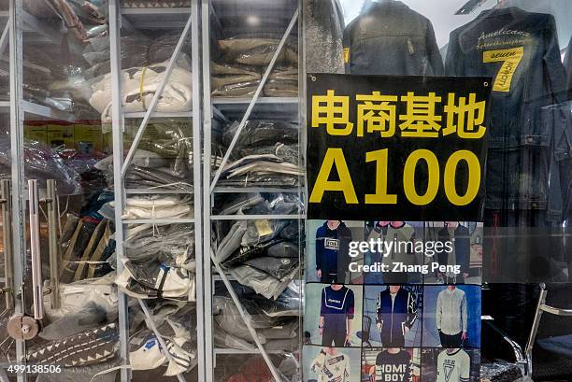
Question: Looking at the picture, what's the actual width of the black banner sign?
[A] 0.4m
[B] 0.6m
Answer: B

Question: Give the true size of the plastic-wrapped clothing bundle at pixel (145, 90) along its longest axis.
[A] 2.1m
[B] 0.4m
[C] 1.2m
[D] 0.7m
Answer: B

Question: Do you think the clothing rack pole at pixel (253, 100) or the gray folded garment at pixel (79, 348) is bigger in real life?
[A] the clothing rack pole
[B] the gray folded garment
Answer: A

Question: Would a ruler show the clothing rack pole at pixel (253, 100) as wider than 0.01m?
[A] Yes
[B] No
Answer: A

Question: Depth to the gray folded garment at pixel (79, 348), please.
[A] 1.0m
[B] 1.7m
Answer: B

